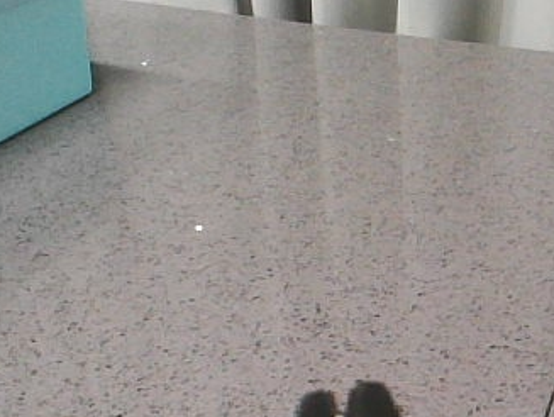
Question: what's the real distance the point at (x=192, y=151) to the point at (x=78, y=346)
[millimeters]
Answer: 201 mm

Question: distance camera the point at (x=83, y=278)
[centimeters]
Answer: 45.3 cm

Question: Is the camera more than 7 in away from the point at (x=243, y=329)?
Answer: Yes

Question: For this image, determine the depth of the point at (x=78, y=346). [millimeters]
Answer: 404 mm

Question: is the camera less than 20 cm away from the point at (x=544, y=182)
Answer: No

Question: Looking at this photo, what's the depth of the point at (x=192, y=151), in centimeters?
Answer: 57.2 cm

